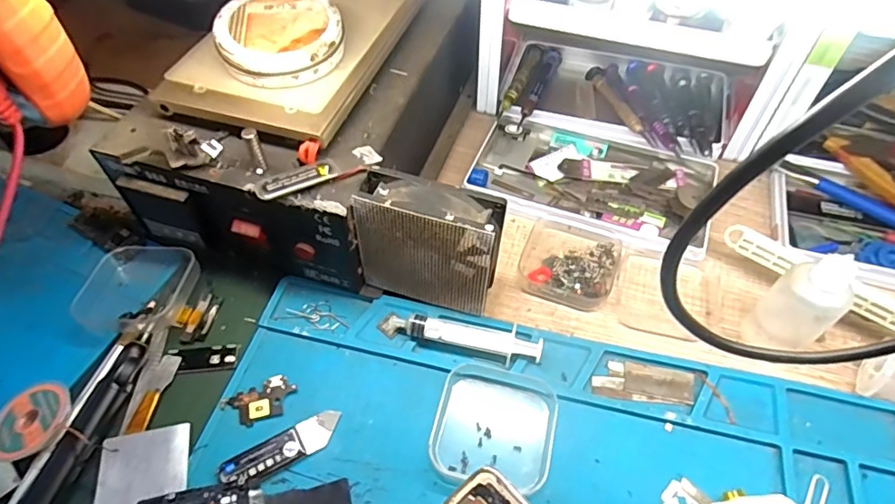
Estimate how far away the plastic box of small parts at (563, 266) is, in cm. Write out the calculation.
Edge pixels: (522, 250), (615, 280)
True size ~ 6.7 cm
Apparent size = sqrt((615 - 522)**2 + (280 - 250)**2) = 98 px
Focal length ~ 530 px
Distance = focal length * true size / apparent size = 530 * 6.7 / 98 = 36.2 cm
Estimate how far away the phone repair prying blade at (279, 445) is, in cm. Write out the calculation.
Edge pixels: (219, 481), (340, 418)
True size ~ 7.4 cm
Apparent size = sqrt((340 - 219)**2 + (481 - 418)**2) = 136 px
Distance = focal length * true size / apparent size = 530 * 7.4 / 136 = 28.8 cm
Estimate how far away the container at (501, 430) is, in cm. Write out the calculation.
Edge pixels: (434, 417), (553, 440)
True size ~ 6.7 cm
Apparent size = sqrt((553 - 434)**2 + (440 - 417)**2) = 121 px
Distance = focal length * true size / apparent size = 530 * 6.7 / 121 = 29.3 cm
